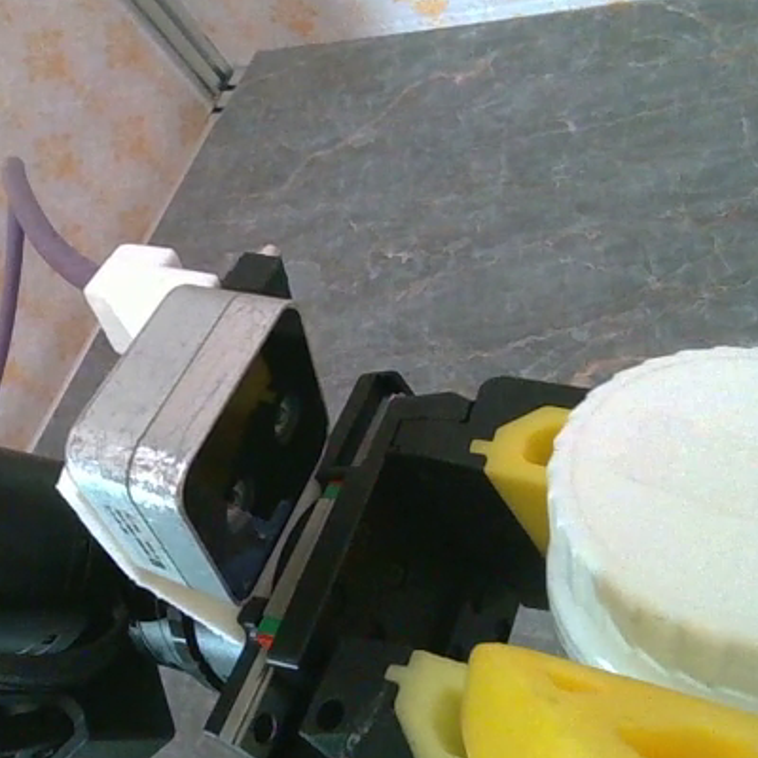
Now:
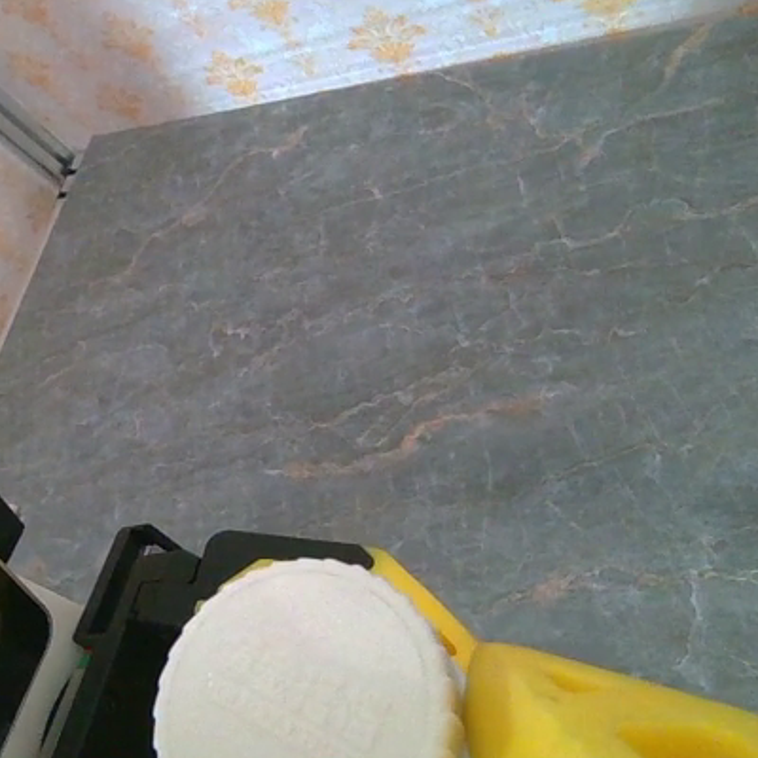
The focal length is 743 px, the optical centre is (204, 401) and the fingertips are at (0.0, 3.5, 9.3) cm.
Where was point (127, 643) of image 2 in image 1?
[384, 476]
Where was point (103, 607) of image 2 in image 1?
[347, 444]
